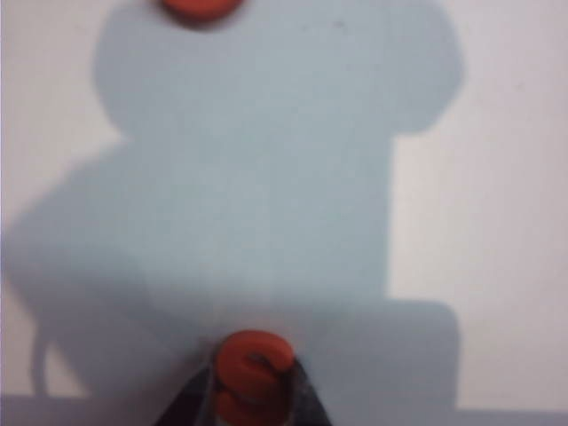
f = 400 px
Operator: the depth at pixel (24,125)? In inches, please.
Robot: 3.8
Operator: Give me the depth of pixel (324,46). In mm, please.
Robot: 91
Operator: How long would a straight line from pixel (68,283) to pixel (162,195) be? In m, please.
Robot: 0.033
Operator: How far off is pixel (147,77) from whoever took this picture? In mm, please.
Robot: 94
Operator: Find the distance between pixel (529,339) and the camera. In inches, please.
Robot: 3.9
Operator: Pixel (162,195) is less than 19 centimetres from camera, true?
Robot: Yes.
